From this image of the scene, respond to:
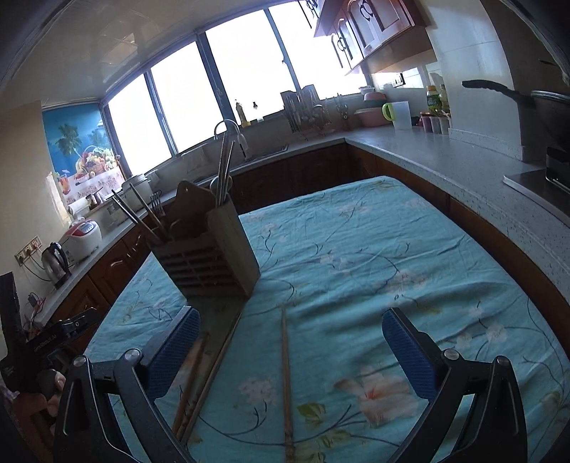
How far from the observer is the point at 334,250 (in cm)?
34.6

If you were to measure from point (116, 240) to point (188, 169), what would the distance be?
3.159ft

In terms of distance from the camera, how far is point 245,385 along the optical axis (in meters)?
0.192

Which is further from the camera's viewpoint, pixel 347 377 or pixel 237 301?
pixel 237 301

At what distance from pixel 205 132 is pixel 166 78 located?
78.5 cm

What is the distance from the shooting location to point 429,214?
340mm

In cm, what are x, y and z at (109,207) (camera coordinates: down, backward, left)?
(-31.5, -139.0, 154.1)

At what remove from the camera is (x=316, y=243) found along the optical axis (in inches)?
15.05

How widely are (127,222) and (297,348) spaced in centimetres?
165.0

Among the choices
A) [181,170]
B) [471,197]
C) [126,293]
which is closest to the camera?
[471,197]

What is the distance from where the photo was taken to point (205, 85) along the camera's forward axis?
151.2cm

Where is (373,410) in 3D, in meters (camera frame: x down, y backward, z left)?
(0.138, -0.134, -0.070)

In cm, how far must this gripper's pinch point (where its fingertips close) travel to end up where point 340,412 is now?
11.6

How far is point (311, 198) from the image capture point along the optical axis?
54.7 cm

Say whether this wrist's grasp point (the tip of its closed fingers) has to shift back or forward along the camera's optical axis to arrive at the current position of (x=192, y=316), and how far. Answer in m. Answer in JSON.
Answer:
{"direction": "back", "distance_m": 0.030}

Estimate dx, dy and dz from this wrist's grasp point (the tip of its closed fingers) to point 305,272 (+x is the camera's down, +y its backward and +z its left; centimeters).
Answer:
(0.5, -19.6, -2.3)

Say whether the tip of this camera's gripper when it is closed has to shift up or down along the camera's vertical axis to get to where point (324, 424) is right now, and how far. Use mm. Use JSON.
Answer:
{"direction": "down", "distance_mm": 116}

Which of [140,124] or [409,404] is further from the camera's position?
[140,124]

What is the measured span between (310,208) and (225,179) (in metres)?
0.269

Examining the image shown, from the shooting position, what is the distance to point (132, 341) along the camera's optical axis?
292mm

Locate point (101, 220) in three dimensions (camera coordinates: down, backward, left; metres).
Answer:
(-0.205, -1.338, 1.586)

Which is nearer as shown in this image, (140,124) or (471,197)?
(471,197)

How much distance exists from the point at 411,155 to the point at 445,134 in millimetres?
402

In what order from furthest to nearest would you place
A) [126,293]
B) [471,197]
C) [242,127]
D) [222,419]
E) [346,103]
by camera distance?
[242,127] → [346,103] → [126,293] → [471,197] → [222,419]

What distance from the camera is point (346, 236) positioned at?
1.214ft

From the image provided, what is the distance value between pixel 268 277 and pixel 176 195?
0.658 ft

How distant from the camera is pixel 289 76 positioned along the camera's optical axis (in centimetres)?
148.6
